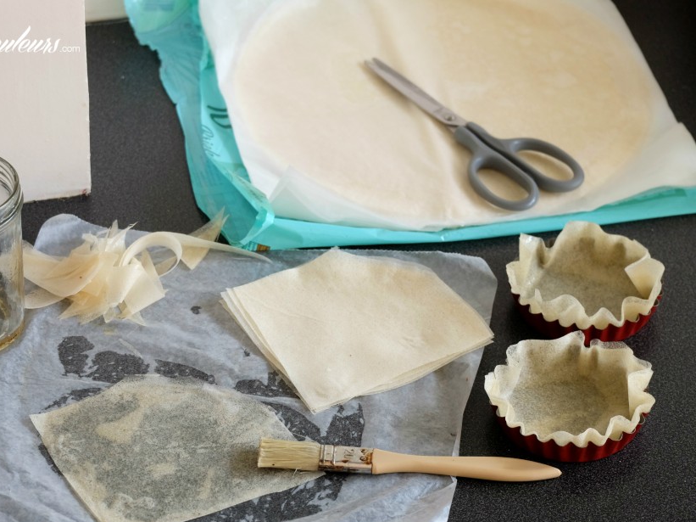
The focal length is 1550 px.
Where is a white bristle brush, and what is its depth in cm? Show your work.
Location: (395, 462)
Edges: (259, 454), (559, 472)
Span in the image = √((559 - 259)² + (472 - 454)²) = 301 px
Actual span ≈ 18.0 cm
Depth = focal length × actual span / span in the image = 1550 × 18.0 / 301 = 92.7 cm
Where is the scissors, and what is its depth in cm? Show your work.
Location: (490, 148)
Edges: (365, 64), (570, 190)
Span in the image = √((570 - 365)² + (190 - 64)²) = 241 px
Actual span ≈ 17.6 cm
Depth = focal length × actual span / span in the image = 1550 × 17.6 / 241 = 113.2 cm
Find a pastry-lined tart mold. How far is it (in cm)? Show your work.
Location: (570, 397)
Edges: (485, 390), (654, 401)
Span in the image = √((654 - 485)² + (401 - 390)²) = 169 px
Actual span ≈ 10.6 cm
Depth = focal length × actual span / span in the image = 1550 × 10.6 / 169 = 97.2 cm
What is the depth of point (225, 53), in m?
1.197
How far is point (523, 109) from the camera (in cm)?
120.0
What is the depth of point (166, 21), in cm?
125.2
